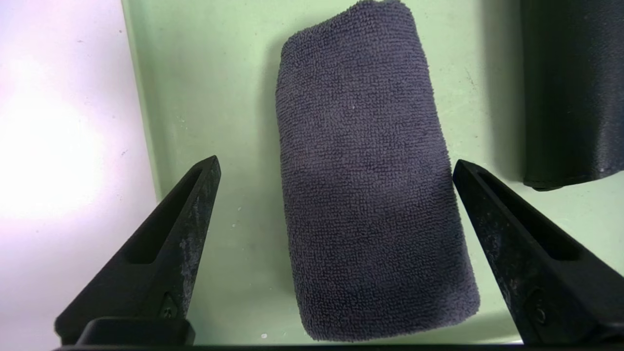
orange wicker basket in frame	No.
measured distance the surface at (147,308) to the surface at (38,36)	17 centimeters.
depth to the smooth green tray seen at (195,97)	16 centimeters.
